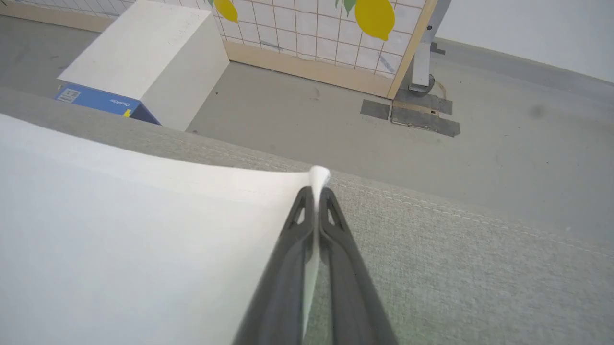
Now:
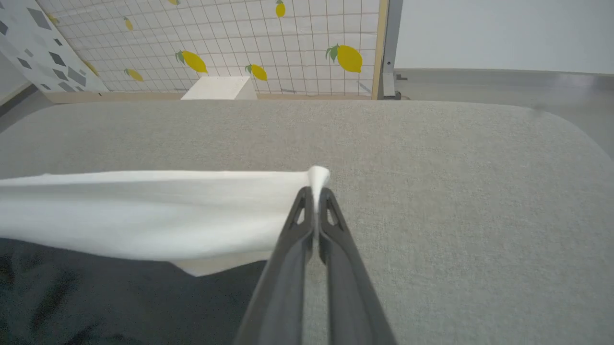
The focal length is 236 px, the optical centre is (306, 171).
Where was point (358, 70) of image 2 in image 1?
[383, 36]
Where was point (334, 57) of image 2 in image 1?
[349, 7]
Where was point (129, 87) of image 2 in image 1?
[40, 0]
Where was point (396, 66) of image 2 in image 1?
[438, 35]
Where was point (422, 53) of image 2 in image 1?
[481, 22]
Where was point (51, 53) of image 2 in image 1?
out of view
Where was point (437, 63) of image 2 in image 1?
[496, 41]
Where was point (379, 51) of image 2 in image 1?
[428, 13]
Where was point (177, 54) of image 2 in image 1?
out of view
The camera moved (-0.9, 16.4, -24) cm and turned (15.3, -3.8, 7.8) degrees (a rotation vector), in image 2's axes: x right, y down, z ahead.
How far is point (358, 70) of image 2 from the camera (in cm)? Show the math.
In image 1: (383, 36)
Lens distortion: small
Without the rotation = (383, 36) rotated by (-15.3, 3.8, -7.8) degrees = (378, 99)
Disparity in y = 99 - 70 = 29 px
Pixels from centre = 99 - 171 = -72 px
Depth = (focal length × move down - pixels from centre × move ahead) / disparity = (236 × 16.4 - (-72) × (-24)) / 29 = (3870.4 - 1728) / 29 = 2142.4 / 29 = 73.9 cm
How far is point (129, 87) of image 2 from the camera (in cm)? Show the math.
In image 1: (40, 0)
Lens distortion: too large to triangulate
Depth by eye ≈ 102.7 cm
